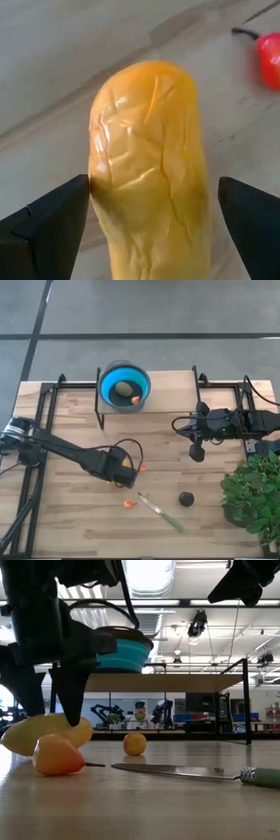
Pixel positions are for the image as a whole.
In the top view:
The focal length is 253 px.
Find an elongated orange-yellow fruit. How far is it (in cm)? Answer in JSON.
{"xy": [148, 168], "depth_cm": 9.7}
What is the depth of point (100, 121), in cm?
10.4
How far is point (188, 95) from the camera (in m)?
0.10
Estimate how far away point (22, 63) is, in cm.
14.2
